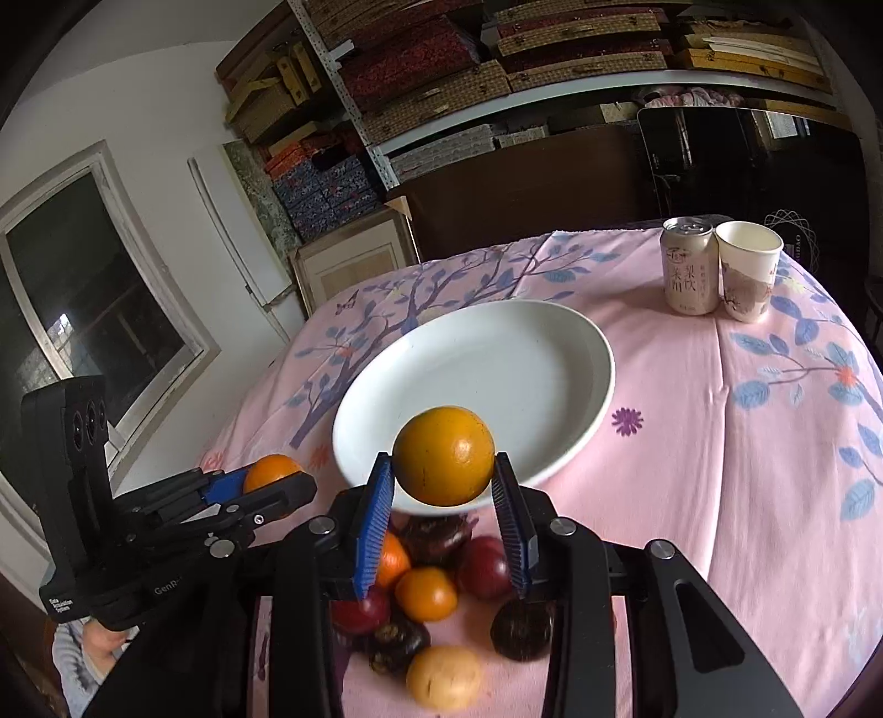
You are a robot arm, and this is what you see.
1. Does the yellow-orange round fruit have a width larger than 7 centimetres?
Nope
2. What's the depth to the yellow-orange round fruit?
Roughly 11.5 centimetres
